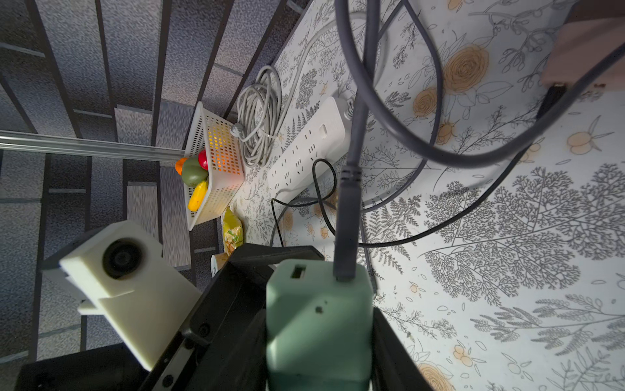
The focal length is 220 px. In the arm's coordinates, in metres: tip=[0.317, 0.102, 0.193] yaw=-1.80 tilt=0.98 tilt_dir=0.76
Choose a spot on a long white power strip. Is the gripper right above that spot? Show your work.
Long white power strip: pixel (308, 148)
Spot straight below the gripper: (316, 322)
Offset right in the image ≈ -0.210 m
Offset up in the image ≈ 0.128 m
Image right, in the arm's axes = (cos(yaw), sin(yaw)) = (cos(-1.80), sin(-1.80)) = (-0.227, -0.974)
Image up, in the arm's axes = (-sin(yaw), cos(yaw)) = (0.974, -0.227)
Move = offset right × image right + offset up × image up = -0.210 × (-0.227, -0.974) + 0.128 × (0.974, -0.227) = (0.172, 0.175) m
New position = tip + move = (0.317, 0.102) + (0.172, 0.175) = (0.489, 0.277) m
Length of the move = √(0.172² + 0.175²) = 0.245 m
Lined up (within 0.02 m)? 0.245 ≥ 0.02, so no
